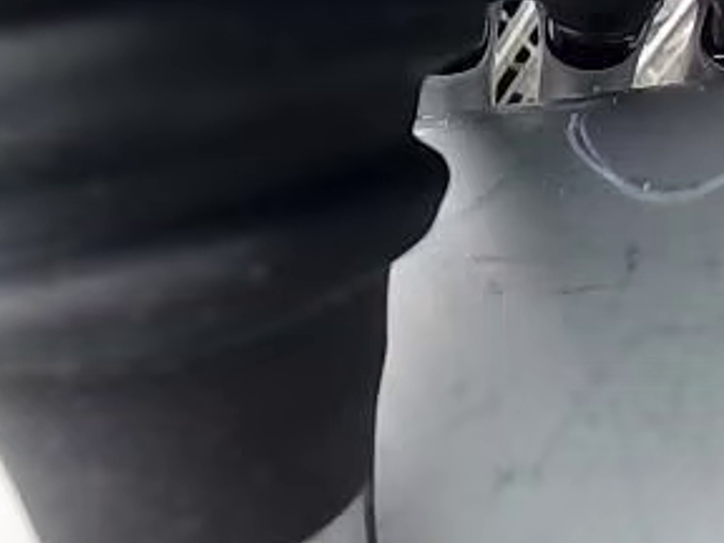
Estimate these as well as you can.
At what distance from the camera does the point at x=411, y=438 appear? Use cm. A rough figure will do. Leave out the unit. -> 9
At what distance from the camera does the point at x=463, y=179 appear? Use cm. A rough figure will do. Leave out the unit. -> 9
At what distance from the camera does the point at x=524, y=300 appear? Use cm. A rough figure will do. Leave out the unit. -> 9
